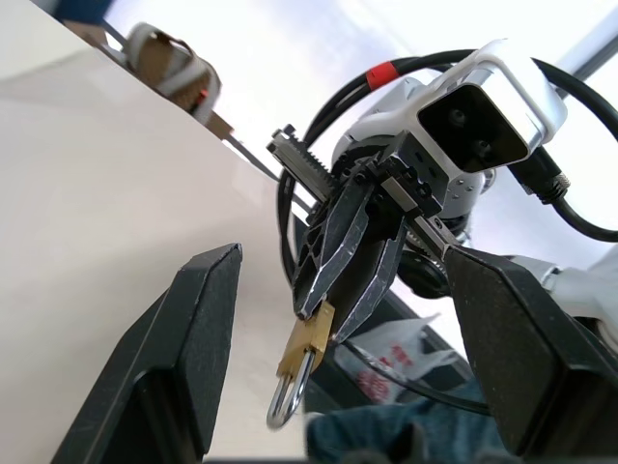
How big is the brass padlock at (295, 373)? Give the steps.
Real span ≈ 4.2 cm
Edge pixels: (274, 428), (324, 301)
Span in pixels = sqrt((324 - 274)^2 + (428 - 301)^2) = 136 px
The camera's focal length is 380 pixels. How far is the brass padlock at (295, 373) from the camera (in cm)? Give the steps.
Depth = focal length * real span / span in pixels = 380 * 4.2 / 136 = 11.7 cm
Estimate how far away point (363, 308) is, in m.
0.140
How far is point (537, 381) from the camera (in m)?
0.065
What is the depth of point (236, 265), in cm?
9.9
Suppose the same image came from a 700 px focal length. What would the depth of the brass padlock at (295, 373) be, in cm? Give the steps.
Depth = focal length * real span / span in pixels = 700 * 4.2 / 136 = 21.6 cm
